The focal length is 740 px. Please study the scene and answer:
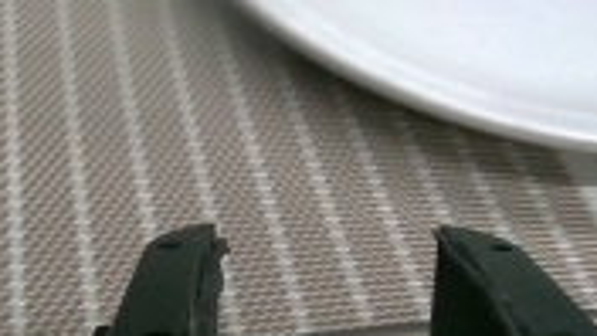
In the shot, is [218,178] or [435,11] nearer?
[218,178]

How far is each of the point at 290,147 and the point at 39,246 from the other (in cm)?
6.0

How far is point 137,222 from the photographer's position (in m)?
0.147

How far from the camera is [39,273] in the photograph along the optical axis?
134 mm

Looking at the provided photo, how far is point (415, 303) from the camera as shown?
147 mm

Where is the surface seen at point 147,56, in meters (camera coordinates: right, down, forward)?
(-0.037, -0.027, 0.182)

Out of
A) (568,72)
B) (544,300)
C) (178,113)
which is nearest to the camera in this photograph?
(544,300)

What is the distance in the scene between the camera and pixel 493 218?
167 mm

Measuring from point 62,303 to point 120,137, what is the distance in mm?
44

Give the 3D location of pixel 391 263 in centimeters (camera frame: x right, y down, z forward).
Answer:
(1.9, 2.0, 15.2)

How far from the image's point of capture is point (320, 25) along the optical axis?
17.4cm

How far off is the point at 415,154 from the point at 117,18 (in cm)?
8.2

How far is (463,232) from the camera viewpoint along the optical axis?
100mm

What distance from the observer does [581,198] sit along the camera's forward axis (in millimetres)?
177

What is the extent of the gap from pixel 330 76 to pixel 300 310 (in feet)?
0.234

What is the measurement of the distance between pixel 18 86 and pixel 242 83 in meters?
0.052

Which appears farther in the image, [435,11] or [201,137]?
[435,11]

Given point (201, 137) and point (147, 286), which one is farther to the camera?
point (201, 137)

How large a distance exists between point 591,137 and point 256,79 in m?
0.077

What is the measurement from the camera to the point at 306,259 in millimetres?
149

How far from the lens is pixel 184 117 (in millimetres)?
170

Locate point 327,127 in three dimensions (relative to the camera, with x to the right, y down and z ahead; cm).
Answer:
(0.6, -0.9, 17.7)

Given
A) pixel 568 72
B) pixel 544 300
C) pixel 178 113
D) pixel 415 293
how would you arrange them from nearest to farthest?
pixel 544 300 → pixel 415 293 → pixel 178 113 → pixel 568 72
